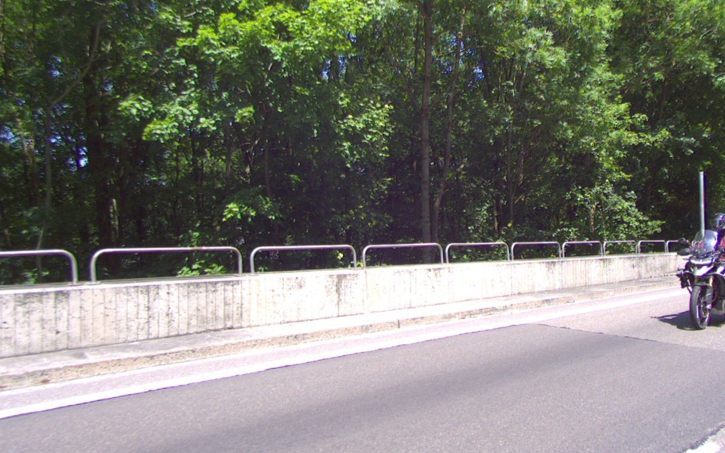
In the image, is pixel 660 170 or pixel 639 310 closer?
pixel 639 310

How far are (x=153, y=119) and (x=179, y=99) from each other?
118cm

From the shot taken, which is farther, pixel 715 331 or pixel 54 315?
pixel 715 331

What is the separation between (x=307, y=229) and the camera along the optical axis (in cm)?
1384

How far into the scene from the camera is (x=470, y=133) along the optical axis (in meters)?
20.1

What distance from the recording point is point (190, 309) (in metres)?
7.22

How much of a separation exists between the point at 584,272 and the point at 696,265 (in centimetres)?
499

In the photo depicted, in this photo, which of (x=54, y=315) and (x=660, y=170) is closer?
(x=54, y=315)

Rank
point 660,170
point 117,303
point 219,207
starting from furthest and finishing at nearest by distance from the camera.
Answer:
point 660,170 > point 219,207 > point 117,303

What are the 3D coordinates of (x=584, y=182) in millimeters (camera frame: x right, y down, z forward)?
(9969, -1915, 24187)

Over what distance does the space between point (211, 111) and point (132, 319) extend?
523 cm

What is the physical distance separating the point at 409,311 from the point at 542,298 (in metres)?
3.48

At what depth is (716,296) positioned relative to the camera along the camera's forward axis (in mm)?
8470

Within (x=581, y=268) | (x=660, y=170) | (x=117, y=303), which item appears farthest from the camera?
(x=660, y=170)

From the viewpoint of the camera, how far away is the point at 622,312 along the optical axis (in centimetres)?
988

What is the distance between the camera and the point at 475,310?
31.9ft

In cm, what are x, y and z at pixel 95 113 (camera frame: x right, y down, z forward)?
(-788, -321, 1649)

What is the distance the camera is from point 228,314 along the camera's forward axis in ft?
24.7

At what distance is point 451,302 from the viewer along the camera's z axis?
10217mm

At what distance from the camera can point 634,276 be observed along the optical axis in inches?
598

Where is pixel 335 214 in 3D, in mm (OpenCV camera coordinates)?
(-641, -284, 13400)

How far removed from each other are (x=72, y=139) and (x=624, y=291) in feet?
52.3

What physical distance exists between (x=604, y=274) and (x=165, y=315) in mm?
11385
